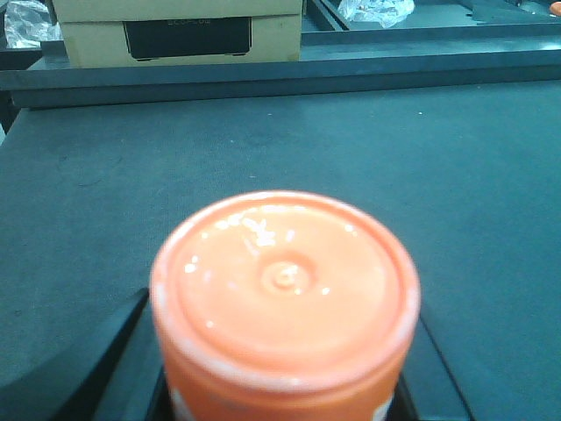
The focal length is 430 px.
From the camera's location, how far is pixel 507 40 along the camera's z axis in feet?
3.91

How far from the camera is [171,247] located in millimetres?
90

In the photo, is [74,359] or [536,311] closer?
[74,359]

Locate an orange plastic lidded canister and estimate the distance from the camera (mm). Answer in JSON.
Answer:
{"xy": [285, 281], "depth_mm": 83}

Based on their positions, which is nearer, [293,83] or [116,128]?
[116,128]

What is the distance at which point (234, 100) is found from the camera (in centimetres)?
90.9

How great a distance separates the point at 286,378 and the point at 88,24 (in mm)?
867

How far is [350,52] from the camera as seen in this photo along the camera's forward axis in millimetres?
1100

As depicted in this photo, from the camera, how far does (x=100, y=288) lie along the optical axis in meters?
0.52

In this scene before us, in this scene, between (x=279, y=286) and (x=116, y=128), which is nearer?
(x=279, y=286)

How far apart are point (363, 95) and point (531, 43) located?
58.8cm

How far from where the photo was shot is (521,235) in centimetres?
62.0

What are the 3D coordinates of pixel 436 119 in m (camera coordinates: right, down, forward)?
(0.324, -0.142, 0.873)

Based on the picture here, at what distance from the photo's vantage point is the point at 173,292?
8.1 cm

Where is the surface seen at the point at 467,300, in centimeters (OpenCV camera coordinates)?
(23.4, 13.3, 53.0)

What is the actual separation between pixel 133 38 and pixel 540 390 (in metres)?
0.82

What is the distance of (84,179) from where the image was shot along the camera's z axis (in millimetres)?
689

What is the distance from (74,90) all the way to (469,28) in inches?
38.73
